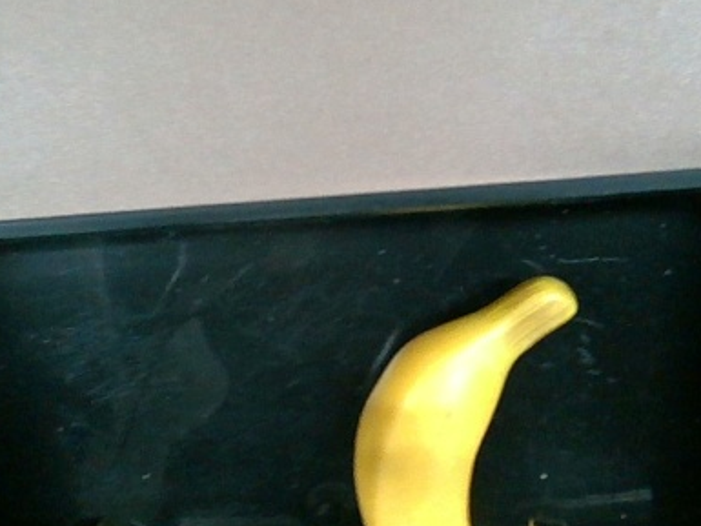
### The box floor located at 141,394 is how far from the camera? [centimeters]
About 25.2 centimeters.

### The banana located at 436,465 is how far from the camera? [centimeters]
About 21.4 centimeters.

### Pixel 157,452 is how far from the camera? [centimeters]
About 25.6 centimeters.

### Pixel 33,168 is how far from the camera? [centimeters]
About 24.4 centimeters.

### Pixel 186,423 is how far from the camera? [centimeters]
About 25.3 centimeters.

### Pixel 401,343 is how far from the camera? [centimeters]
About 24.5 centimeters.

